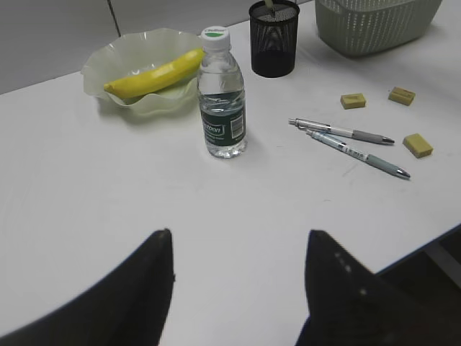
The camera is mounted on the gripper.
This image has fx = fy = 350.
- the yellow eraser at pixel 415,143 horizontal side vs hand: Right
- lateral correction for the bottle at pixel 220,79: Left
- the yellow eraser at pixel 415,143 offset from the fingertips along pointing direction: 353 mm
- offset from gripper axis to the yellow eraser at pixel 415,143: Right by 242 mm, then down by 79 mm
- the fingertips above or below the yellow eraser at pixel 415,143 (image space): Below
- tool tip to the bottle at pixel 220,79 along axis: 318 mm
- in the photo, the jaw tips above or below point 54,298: Above
